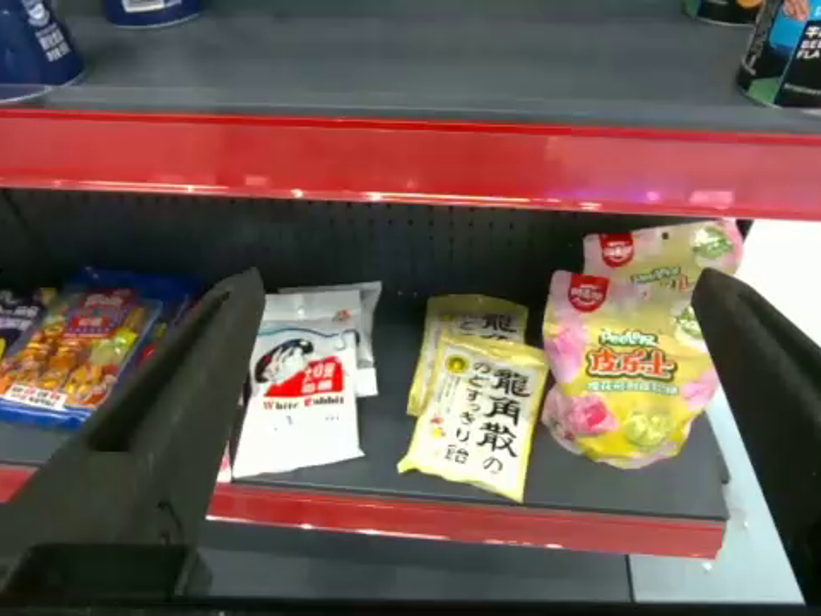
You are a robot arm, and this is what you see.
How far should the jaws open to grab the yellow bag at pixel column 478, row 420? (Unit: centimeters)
11.4 cm.
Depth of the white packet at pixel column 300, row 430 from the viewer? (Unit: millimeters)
607 mm.
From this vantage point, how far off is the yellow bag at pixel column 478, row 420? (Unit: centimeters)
61.4 cm.
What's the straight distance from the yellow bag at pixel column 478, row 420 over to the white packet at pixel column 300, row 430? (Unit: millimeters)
193 mm.
